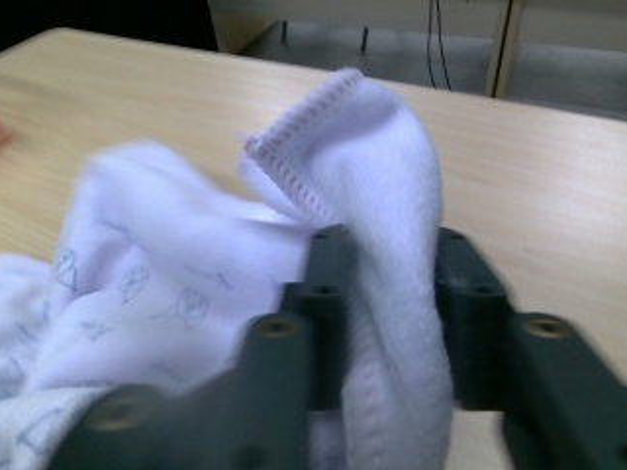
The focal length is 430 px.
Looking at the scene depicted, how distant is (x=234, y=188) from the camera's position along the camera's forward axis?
34.4 centimetres

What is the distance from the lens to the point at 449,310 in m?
0.08

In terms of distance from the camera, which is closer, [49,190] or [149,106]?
[49,190]

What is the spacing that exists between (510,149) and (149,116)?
0.34 metres

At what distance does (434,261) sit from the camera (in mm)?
89

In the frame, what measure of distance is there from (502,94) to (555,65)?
0.36m

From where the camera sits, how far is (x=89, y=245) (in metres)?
0.24

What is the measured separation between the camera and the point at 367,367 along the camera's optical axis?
81 mm

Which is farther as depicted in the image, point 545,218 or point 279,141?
point 545,218

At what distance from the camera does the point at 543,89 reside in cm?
146.8

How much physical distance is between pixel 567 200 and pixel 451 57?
1.59 meters

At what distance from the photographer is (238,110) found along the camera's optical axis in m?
0.42

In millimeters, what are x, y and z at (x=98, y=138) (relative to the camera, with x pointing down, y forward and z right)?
(-94, 426, -205)

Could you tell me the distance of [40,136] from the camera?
44.3cm

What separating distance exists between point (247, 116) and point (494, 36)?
117.1 cm

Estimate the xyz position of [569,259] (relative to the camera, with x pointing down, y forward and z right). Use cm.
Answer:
(1.5, 25.3, 16.0)

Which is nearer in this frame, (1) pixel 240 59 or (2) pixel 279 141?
(2) pixel 279 141

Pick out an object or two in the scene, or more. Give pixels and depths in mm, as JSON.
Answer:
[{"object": "towel", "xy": [365, 155], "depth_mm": 107}]
